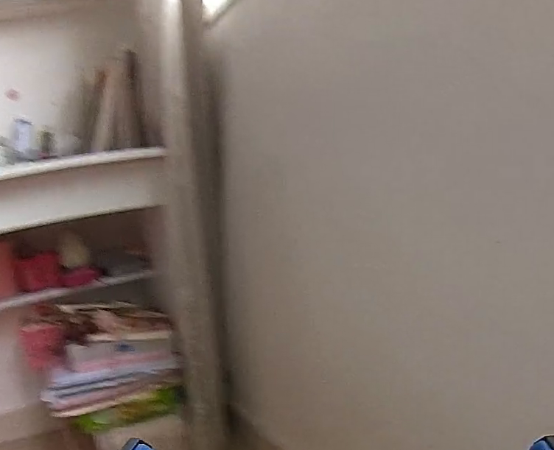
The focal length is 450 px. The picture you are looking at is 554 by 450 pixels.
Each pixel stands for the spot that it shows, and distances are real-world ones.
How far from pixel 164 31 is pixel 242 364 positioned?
76.0cm

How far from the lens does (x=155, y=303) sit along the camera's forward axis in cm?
118.0

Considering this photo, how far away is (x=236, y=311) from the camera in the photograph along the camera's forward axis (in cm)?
101.3

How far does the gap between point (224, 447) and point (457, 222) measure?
819 millimetres

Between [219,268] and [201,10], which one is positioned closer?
[201,10]

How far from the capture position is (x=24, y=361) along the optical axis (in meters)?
1.169

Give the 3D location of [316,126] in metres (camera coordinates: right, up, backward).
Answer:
(0.057, 0.152, -0.685)

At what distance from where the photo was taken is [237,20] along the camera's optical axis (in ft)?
2.998

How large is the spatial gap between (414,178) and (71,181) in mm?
676

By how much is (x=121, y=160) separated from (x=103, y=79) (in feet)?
1.166

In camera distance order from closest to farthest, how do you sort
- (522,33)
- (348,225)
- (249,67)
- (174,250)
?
(522,33), (348,225), (249,67), (174,250)

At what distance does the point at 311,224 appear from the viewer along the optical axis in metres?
0.713

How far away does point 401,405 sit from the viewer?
55.2cm

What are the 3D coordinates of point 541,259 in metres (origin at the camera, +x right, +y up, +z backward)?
(0.241, -0.024, -0.367)

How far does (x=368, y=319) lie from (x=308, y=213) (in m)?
0.202

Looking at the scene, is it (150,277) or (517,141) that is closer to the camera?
(517,141)

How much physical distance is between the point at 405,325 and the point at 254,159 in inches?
18.28

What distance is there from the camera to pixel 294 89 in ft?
2.408

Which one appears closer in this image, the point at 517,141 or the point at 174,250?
the point at 517,141

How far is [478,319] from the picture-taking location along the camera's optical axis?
0.437 m

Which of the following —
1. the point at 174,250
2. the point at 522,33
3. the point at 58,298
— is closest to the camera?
the point at 522,33

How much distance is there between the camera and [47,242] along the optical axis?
1.160 m

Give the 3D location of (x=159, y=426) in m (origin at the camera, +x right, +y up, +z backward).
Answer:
(-0.279, -0.438, -0.932)
